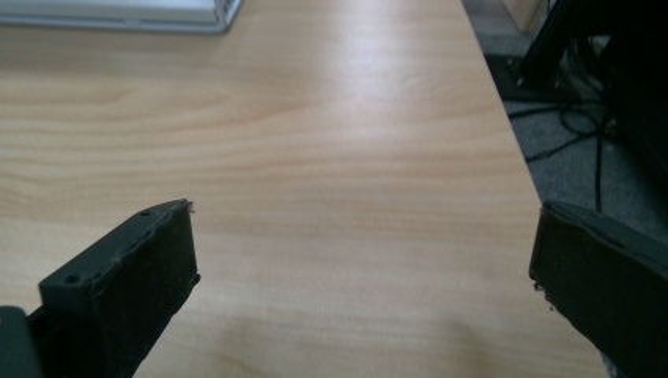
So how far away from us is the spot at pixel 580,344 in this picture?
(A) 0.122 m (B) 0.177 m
(A) 0.122 m
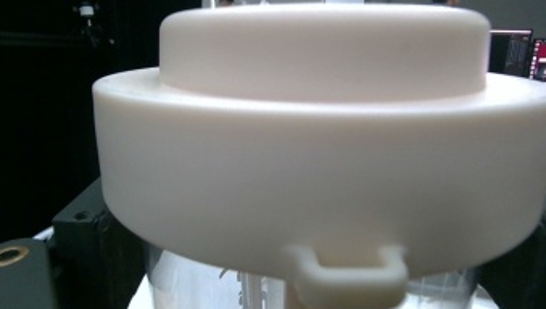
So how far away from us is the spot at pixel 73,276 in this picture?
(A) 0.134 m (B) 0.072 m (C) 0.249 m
(B) 0.072 m
